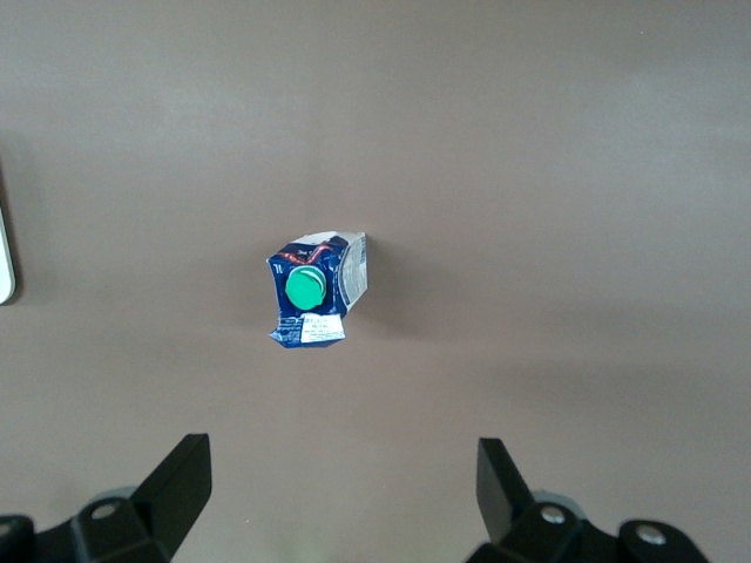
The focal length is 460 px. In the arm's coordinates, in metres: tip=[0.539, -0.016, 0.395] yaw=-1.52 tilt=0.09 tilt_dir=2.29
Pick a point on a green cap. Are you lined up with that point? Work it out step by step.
Green cap: at (306, 282)
Going straight down, the gripper lands at: (390, 275)
Error right in the image: about -0.058 m
Error up in the image: about 0.026 m
Image right, in the arm's axes = (cos(yaw), sin(yaw)) = (cos(-1.52), sin(-1.52)) = (0.051, -0.999)
Image up, in the arm's axes = (-sin(yaw), cos(yaw)) = (0.999, 0.051)
Move = error right * image right + error up * image up = -0.058 * (0.051, -0.999) + 0.026 * (0.999, 0.051) = (0.023, 0.059) m
Goal = tip + move = (0.539, -0.016) + (0.023, 0.059) = (0.562, 0.043) m
Distance to move = sqrt(0.023^2 + 0.059^2) = 0.063 m
Lined up (within 0.02 m)? 0.063 >= 0.02, so no
